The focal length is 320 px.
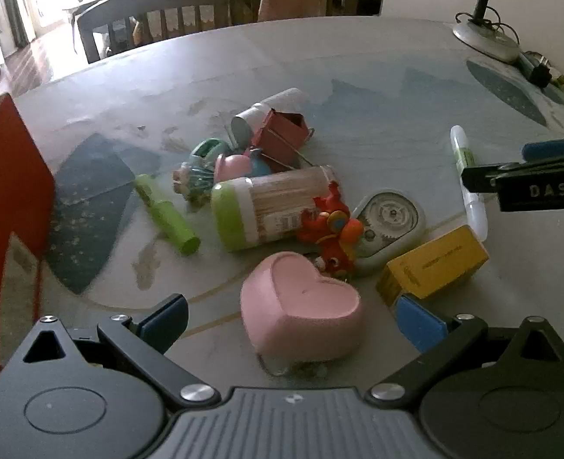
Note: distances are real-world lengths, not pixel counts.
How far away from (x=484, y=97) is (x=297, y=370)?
0.444 metres

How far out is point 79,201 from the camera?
251mm

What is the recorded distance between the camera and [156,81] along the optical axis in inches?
14.48

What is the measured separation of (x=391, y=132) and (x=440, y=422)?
30.5cm

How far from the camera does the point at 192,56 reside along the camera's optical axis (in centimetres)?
41.1

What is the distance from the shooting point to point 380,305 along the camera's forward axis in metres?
0.202

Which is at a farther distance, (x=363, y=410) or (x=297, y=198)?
(x=297, y=198)

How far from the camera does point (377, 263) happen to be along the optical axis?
0.677 ft

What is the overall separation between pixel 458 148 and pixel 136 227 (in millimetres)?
302

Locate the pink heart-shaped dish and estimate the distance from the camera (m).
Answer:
(300, 314), 0.157 m

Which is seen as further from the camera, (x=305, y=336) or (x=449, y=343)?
(x=305, y=336)

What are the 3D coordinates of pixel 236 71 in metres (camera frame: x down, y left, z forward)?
(-0.200, 0.059, 0.378)

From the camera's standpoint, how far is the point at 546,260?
22.0 centimetres

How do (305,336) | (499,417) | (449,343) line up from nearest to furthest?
(499,417), (449,343), (305,336)

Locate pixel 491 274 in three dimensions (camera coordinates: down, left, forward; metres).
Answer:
(0.036, -0.162, 0.214)

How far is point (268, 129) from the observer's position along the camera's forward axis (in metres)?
0.234

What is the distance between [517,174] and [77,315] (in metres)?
0.284

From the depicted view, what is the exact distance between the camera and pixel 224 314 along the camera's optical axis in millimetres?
198
